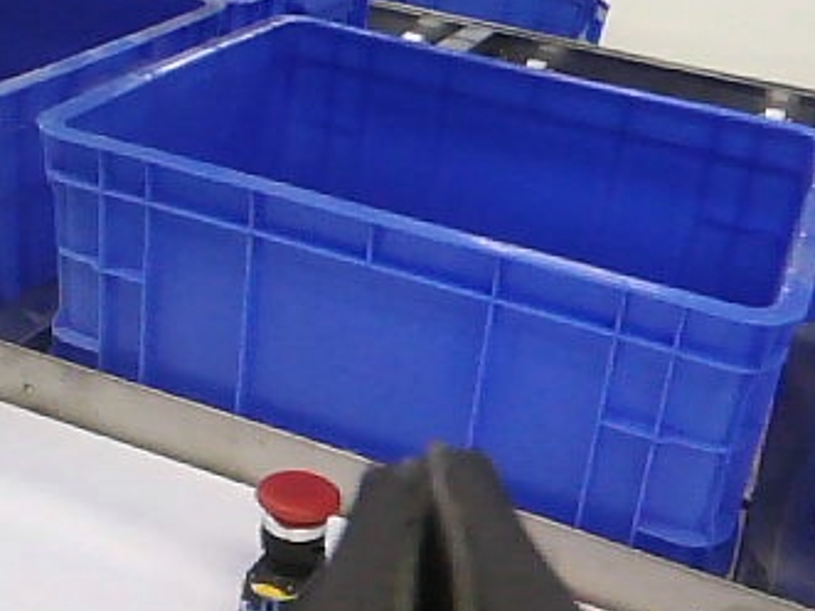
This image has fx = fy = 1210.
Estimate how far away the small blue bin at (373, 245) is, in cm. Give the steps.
Actual size: about 40.4 cm
Edge pixels: (51, 170), (784, 353)
Size in pixels = sqrt((784 - 51)^2 + (353 - 170)^2) = 755 px
Depth = focal length * actual size / size in pixels = 1210 * 40.4 / 755 = 64.7 cm
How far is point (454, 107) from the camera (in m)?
0.91
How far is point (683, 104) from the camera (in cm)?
85.6
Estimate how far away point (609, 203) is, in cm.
89.1
